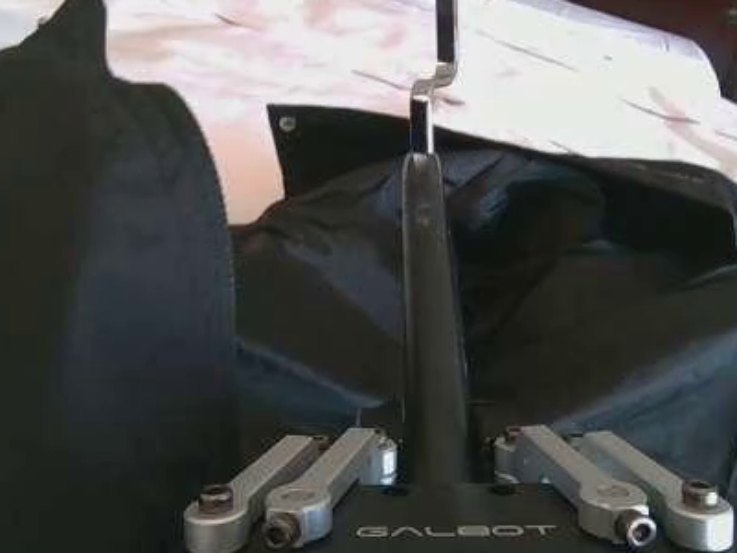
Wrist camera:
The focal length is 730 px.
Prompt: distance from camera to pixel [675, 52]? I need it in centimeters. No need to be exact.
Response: Around 143 cm.

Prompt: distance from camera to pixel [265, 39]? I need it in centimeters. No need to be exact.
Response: Around 86 cm.

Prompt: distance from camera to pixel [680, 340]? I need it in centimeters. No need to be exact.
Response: Around 33 cm.

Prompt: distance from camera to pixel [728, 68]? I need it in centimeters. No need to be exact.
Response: Around 171 cm.

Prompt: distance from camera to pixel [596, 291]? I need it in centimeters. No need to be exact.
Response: Around 37 cm.

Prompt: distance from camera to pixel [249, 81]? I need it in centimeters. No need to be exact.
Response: Around 72 cm.

